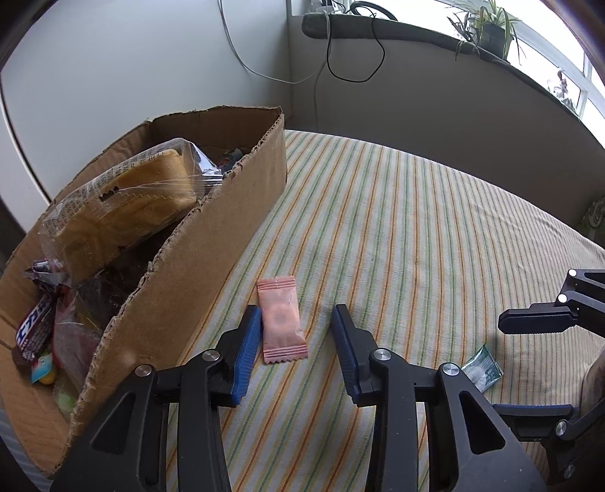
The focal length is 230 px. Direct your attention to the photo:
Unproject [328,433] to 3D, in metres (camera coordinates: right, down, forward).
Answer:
(0.014, 0.082, 0.081)

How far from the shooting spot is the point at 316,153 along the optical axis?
0.217 m

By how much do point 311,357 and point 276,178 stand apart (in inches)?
4.51

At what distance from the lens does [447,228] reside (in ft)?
0.507

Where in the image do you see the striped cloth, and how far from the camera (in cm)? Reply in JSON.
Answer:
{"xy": [415, 227], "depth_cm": 15.6}

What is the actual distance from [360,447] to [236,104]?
1.602 ft

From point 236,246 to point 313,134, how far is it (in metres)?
0.181

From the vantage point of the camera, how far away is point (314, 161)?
0.209 m

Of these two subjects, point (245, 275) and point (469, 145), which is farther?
point (469, 145)

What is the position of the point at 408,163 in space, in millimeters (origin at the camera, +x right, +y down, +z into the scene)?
(113, -91, 208)

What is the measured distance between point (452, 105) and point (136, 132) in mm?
632

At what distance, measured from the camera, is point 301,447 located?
0.256 feet

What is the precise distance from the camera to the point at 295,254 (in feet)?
0.476

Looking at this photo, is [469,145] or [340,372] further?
[469,145]

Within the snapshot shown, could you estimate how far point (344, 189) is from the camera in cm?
18.3

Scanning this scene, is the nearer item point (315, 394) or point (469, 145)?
point (315, 394)

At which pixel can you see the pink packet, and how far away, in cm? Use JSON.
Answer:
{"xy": [282, 321], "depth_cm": 11.6}

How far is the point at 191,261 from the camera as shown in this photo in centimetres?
8.6

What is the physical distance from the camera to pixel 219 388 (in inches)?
2.52
